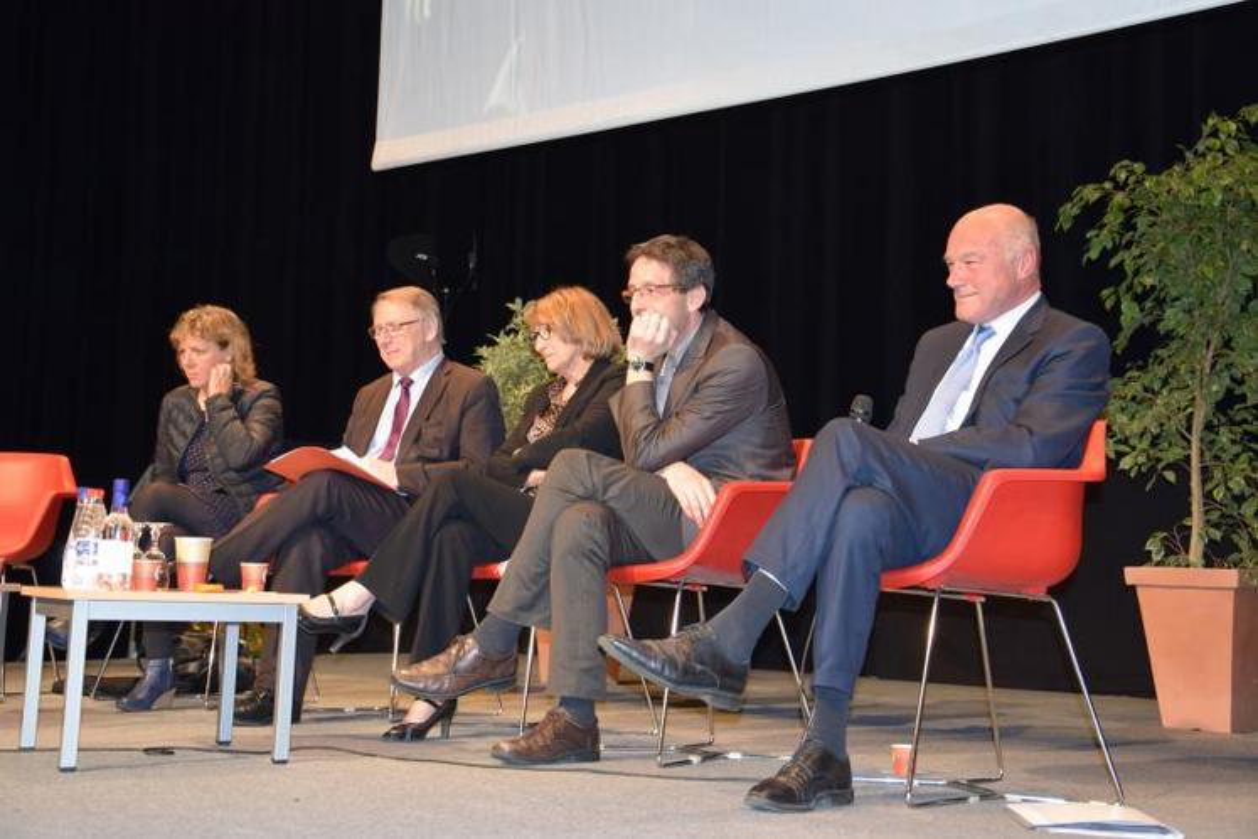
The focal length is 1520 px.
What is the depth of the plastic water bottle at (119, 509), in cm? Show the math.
Edges: (121, 478), (116, 540)
Actual size ≈ 13.5 cm
Size in the image = √((121 − 116)² + (540 − 478)²) = 62 px
Distance from the camera = focal length × actual size / size in the image = 1520 × 13.5 / 62 = 331.0 cm
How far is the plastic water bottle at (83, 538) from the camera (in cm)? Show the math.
Edges: (91, 488), (76, 589)
Actual size ≈ 21.9 cm
Size in the image = √((91 − 76)² + (589 − 488)²) = 102 px
Distance from the camera = focal length × actual size / size in the image = 1520 × 21.9 / 102 = 326.4 cm
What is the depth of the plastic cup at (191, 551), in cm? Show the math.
Edges: (175, 549), (212, 549)
Actual size ≈ 8.5 cm
Size in the image = 212 − 175 = 37 px
Distance from the camera = focal length × actual size / size in the image = 1520 × 8.5 / 37 = 349.2 cm
